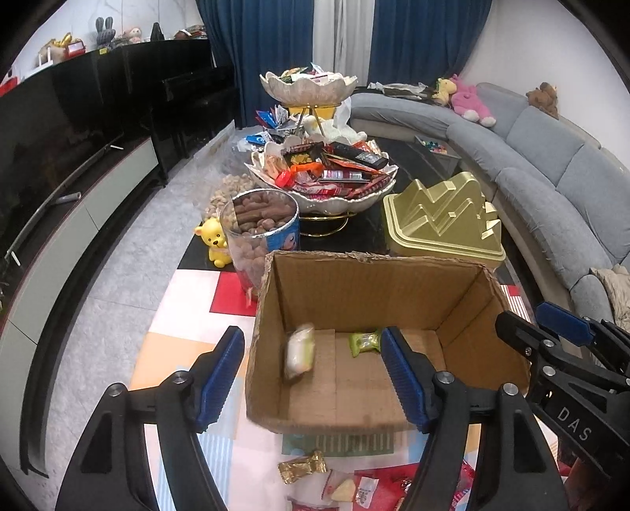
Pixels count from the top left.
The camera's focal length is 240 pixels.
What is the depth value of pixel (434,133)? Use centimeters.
about 141.7 cm
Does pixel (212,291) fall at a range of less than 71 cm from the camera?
yes
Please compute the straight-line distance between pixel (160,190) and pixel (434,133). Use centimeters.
about 199.5 cm
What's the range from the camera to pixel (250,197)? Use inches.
about 12.2 in
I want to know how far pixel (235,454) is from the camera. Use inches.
about 8.4 in
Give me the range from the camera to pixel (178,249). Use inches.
about 39.4 in
